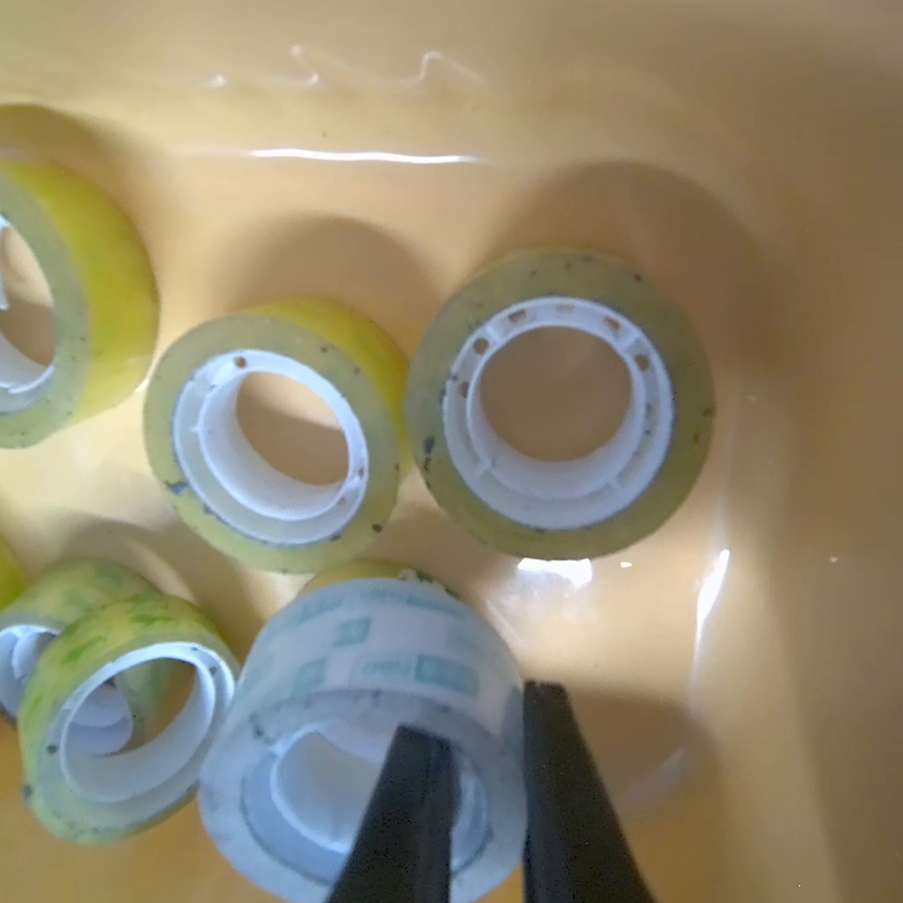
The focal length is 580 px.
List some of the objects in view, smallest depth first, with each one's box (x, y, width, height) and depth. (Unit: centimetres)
- yellow tape roll: [405, 248, 310, 311]; 9.1 cm
- yellow tape roll: [145, 299, 264, 273]; 10.5 cm
- yellow tape roll: [18, 593, 220, 251]; 11.0 cm

